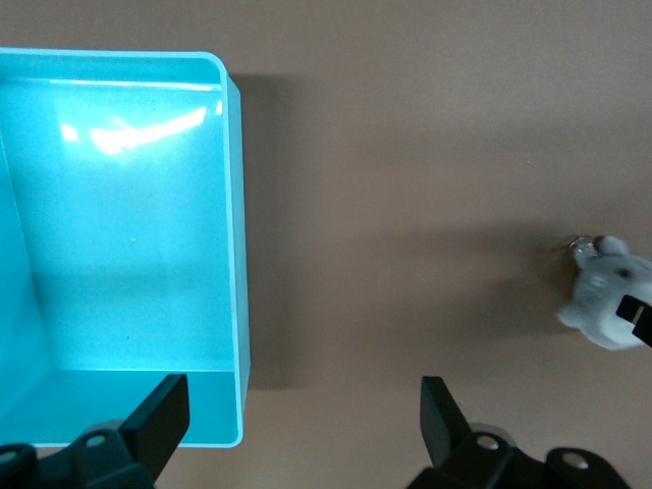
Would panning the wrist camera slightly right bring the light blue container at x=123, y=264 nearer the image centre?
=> no
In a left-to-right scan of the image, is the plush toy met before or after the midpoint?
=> after
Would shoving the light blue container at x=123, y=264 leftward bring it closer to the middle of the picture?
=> no
